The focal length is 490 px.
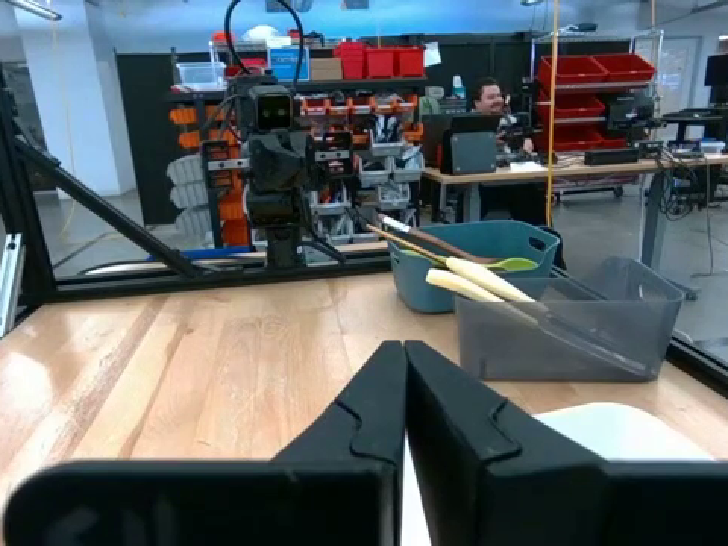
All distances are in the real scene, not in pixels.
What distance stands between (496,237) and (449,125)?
170.2cm

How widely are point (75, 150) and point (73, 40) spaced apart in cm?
105.5

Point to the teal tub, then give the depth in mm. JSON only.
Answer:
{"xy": [517, 251], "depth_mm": 691}

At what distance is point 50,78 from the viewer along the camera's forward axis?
186.19 inches

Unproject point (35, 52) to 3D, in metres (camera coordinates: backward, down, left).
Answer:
(-4.678, -2.155, 3.208)

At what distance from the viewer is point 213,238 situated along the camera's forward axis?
275.0 centimetres

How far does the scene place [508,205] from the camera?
8.148ft

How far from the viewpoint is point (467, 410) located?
0.072 meters

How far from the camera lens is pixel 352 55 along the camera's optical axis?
7.200 ft

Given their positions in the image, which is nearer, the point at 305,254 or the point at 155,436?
the point at 155,436

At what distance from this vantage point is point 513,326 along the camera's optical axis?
437mm

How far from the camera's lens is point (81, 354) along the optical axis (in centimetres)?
54.6

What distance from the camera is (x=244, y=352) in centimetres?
53.4

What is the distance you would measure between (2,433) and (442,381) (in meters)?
0.473

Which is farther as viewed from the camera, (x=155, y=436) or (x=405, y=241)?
(x=405, y=241)

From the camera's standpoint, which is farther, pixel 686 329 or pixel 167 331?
pixel 686 329

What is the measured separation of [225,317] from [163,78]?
4080 mm

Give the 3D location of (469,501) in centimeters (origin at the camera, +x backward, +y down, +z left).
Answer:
(-6.3, 2.9, -1.4)
